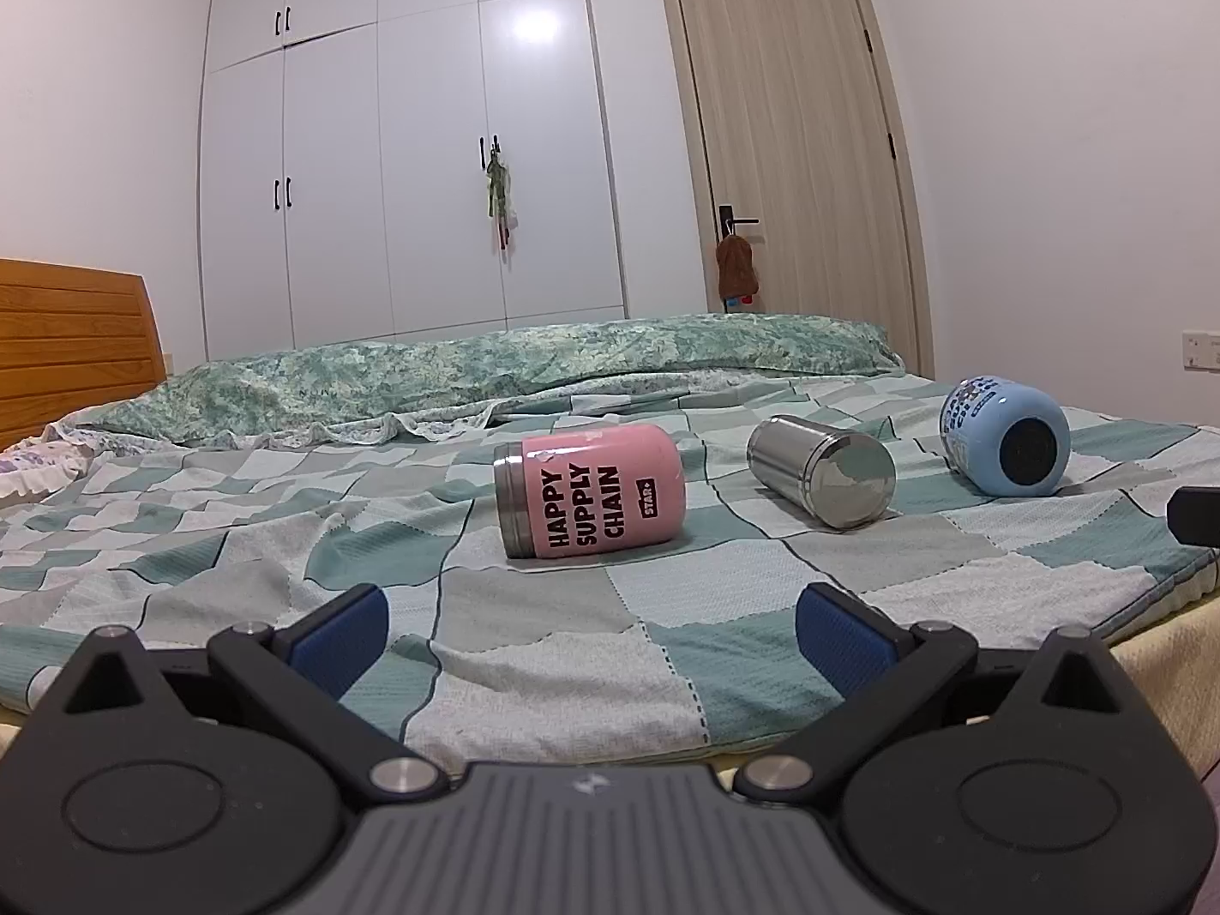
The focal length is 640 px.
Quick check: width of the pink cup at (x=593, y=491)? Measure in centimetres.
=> 7.8 cm
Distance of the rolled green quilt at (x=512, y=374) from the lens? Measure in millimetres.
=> 1157 mm
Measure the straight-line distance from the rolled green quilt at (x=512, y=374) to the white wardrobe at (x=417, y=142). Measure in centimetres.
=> 155.1 cm
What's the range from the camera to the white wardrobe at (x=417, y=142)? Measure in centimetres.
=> 221.6 cm
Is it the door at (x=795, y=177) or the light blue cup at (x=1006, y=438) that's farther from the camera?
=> the door
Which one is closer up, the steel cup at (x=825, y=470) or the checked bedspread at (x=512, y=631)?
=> the checked bedspread
